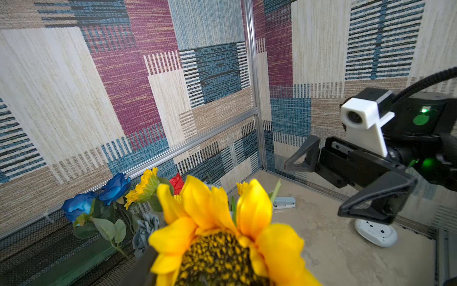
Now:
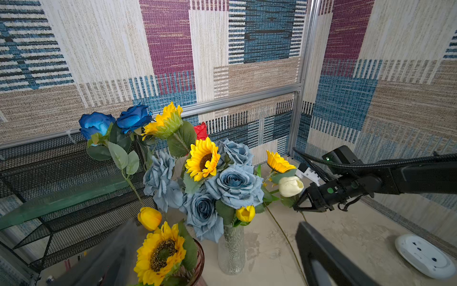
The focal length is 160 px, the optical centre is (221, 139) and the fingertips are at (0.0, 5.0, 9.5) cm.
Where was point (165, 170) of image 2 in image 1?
[151, 230]
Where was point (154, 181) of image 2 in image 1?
[143, 244]
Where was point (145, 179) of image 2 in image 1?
[134, 243]
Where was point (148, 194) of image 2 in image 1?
[140, 257]
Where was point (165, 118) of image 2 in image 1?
[143, 185]
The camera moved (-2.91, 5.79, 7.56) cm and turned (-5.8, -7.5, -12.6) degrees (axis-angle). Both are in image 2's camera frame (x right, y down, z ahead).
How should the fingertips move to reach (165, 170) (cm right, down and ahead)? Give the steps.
In image 1: (151, 230)
Lens distortion: small, but non-square pixels can throw off triangulation
Estimated depth: about 26.8 cm
Right of the camera: about -9.3 cm
Down from the camera: about 4.9 cm
From the fingertips = (right, down, depth) - fingertips = (-9.3, 4.9, 26.8) - (0.0, 5.0, 9.5) = (-9.3, -0.1, 17.3) cm
Between the fingers? no
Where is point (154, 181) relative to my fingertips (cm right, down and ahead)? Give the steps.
In image 1: (143, 244)
Lens distortion: small, but non-square pixels can throw off triangulation
Estimated depth: about 27.5 cm
Right of the camera: about -11.5 cm
Down from the camera: about 6.9 cm
From the fingertips = (right, down, depth) - fingertips = (-11.5, 6.9, 27.5) - (0.0, 5.0, 9.5) = (-11.5, 1.9, 18.0) cm
Between the fingers? no
